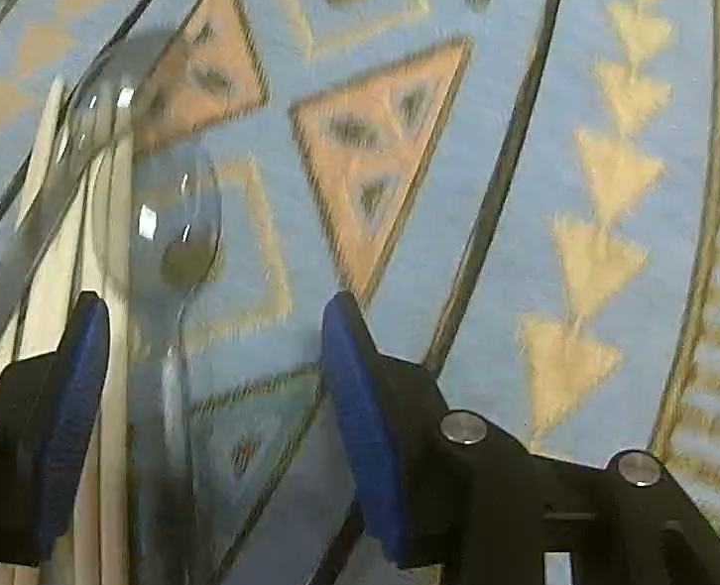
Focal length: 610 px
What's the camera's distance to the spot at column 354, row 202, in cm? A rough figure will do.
Roughly 16 centimeters
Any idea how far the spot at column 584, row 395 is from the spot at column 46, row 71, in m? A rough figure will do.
Roughly 0.19 meters
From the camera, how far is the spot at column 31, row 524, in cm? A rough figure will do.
Roughly 6 centimeters
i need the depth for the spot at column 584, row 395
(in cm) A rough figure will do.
Roughly 14 centimeters
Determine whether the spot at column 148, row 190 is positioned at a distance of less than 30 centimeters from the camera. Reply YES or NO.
YES
